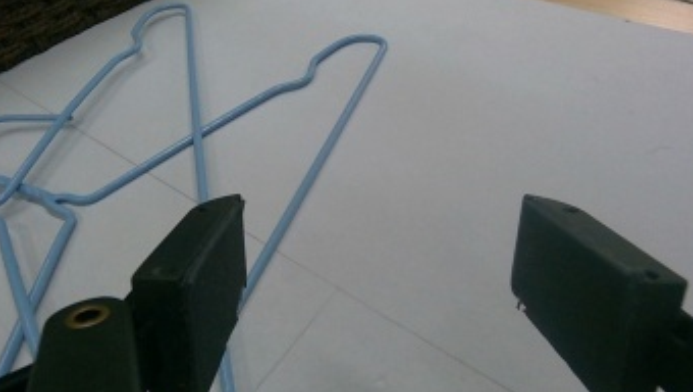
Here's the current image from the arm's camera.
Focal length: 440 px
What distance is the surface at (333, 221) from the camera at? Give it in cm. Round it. That's 21 cm.
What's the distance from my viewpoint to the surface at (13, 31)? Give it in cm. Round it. Depth: 30 cm.
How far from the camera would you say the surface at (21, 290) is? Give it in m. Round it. Roughly 0.18 m from the viewpoint.
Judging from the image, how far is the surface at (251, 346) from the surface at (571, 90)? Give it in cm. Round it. Just about 24 cm.
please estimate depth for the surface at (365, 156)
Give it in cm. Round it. Looks like 24 cm.
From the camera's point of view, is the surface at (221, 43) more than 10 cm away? Yes
